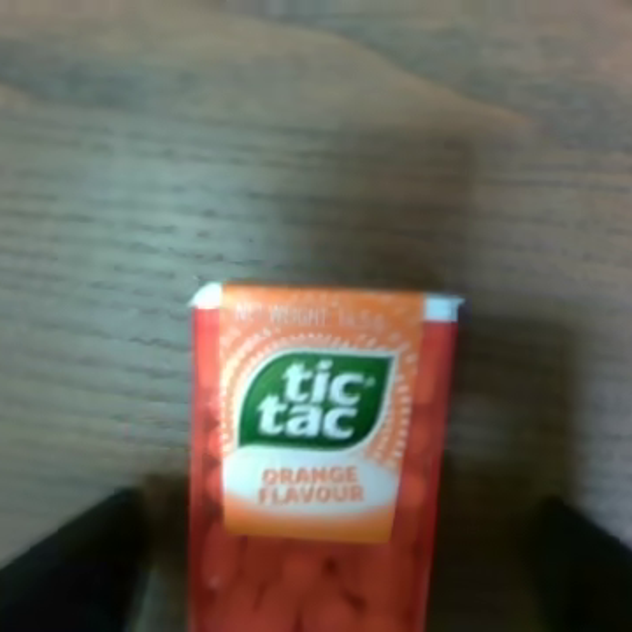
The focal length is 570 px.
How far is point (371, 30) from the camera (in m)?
0.091
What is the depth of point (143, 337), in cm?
9.5
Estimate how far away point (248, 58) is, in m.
0.091
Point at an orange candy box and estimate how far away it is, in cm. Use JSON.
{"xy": [322, 360], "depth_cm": 7.2}
